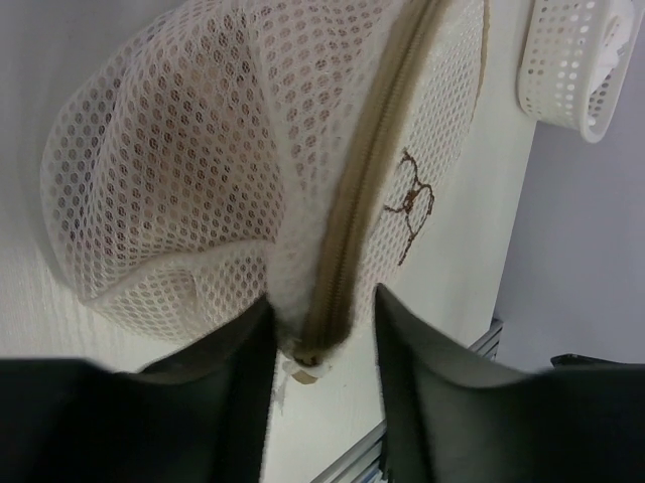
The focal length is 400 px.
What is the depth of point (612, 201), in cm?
61.4
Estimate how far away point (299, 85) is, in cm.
9.5
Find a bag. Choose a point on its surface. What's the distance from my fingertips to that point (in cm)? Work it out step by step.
Where the fingertips would meet: at (323, 293), depth ≈ 14.9 cm
Bag: at (175, 193), depth ≈ 14.5 cm
Forward = object depth − fingertip depth = 14.5 − 14.9 = -0.4 cm
Right of the fingertips ≈ -5.4 cm
Down from the fingertips ≈ -3.7 cm
Total distance = √(forward² + right² + down²) = √((-0.4)² + (-5.4)² + (-3.7)²) = 6.6 cm
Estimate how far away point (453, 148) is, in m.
0.177
